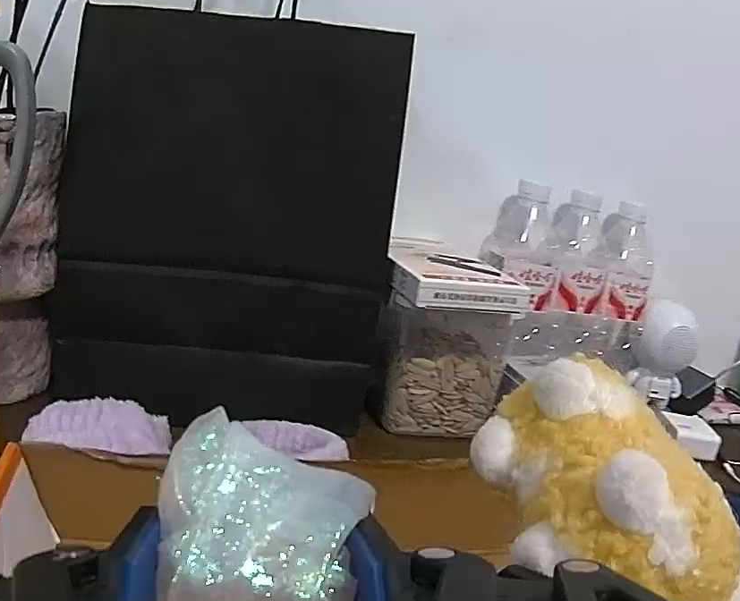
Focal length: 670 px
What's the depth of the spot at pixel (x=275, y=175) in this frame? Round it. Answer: Depth: 19in.
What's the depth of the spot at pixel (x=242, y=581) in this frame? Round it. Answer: Depth: 5in.
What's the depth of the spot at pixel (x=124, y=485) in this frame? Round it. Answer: Depth: 13in.
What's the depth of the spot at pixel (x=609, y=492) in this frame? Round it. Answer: Depth: 6in.
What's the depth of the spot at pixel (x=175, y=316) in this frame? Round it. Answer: Depth: 20in.
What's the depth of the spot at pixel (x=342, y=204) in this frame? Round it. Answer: Depth: 20in.
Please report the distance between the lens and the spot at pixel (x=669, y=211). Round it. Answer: Approximately 28in.
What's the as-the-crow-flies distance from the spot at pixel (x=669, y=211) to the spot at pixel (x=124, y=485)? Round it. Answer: About 25in, straight-line.
